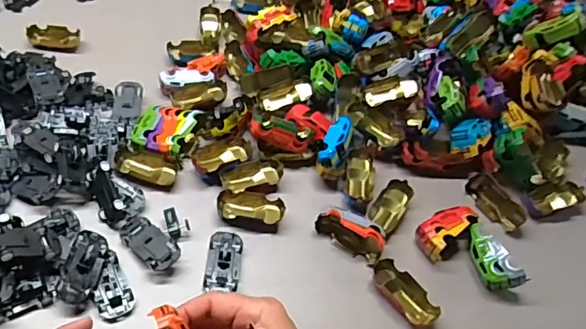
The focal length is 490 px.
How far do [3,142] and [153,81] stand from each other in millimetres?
178

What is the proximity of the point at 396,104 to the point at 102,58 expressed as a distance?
35.4 cm

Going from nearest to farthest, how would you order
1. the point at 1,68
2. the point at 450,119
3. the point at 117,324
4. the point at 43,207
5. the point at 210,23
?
the point at 117,324 < the point at 43,207 < the point at 1,68 < the point at 450,119 < the point at 210,23

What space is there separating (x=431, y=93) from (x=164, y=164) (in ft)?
1.08

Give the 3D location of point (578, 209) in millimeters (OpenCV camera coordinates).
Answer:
(289, 48, 563)

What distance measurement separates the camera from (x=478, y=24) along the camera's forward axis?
0.65 meters

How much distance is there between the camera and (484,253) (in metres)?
0.49

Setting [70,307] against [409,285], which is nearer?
[70,307]

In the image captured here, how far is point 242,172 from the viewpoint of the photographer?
0.51 m

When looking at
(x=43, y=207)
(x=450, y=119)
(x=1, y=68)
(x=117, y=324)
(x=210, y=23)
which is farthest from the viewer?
(x=210, y=23)

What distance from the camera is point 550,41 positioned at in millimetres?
652

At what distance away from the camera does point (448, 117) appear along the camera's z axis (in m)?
0.59

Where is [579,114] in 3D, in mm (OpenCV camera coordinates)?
(318, -55, 620)

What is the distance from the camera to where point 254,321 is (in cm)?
33.2

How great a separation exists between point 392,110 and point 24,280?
17.06 inches

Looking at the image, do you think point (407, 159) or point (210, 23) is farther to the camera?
point (210, 23)

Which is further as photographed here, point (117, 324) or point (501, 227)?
point (501, 227)

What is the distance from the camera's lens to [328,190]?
0.52 metres

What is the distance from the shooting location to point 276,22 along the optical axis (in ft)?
2.10

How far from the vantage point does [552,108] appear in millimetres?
602

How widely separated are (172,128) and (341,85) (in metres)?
0.21

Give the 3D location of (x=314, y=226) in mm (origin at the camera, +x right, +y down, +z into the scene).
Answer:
(18, 61, 482)

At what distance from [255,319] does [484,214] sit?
32.0cm
